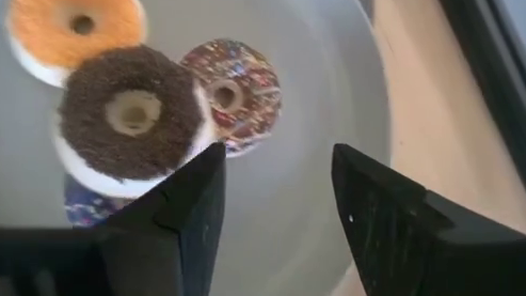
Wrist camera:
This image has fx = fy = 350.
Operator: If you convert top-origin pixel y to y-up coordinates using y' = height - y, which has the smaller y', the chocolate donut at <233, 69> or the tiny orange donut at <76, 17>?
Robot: The chocolate donut
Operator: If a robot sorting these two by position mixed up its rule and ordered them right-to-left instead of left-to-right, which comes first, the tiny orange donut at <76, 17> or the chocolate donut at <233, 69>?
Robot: The chocolate donut
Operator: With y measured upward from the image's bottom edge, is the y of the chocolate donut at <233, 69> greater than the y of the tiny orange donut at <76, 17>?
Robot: No
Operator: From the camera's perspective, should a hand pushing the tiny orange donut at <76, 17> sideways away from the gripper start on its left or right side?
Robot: Right
